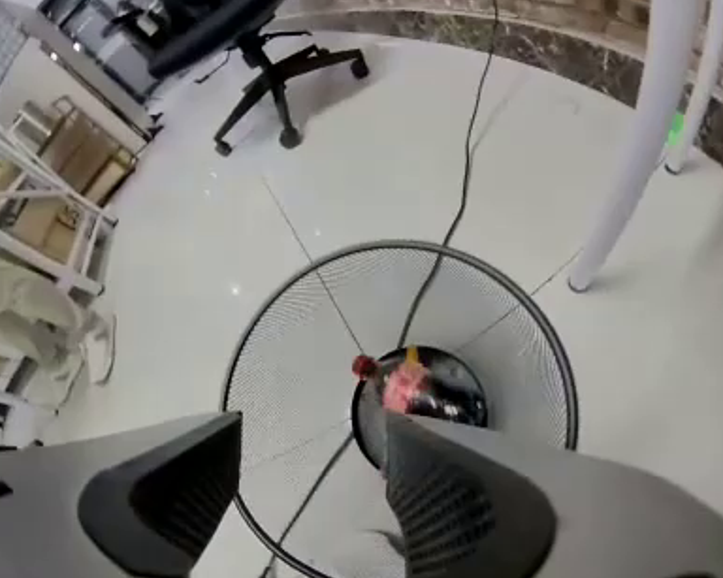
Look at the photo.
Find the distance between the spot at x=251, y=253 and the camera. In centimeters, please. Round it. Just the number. 69
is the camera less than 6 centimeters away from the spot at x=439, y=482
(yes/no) no
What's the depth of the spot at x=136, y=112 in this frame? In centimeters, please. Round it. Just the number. 172
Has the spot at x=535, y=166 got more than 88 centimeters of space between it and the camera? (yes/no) no
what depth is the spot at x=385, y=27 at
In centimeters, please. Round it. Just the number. 95
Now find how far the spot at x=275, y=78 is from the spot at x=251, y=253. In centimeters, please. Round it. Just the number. 69
